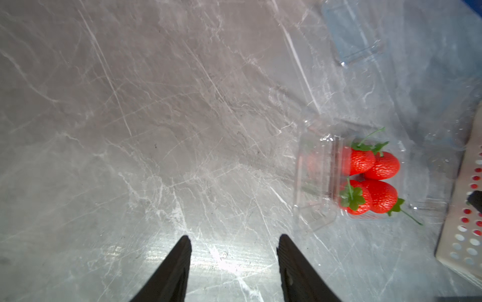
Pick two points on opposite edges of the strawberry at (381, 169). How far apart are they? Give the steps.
True size ≈ 3.8 cm
Opposite edges: (376, 179), (392, 154)
Apparent size = √((392 - 376)² + (179 - 154)²) = 30 px
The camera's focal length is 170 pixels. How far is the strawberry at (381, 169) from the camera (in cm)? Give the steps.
Distance from the camera = focal length × true size / apparent size = 170 × 3.8 / 30 = 21.5 cm
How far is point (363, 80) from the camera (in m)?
0.259
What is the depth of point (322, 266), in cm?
23.1
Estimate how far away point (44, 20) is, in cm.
15.4
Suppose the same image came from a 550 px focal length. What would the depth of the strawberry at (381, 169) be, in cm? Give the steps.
Distance from the camera = focal length × true size / apparent size = 550 × 3.8 / 30 = 69.7 cm
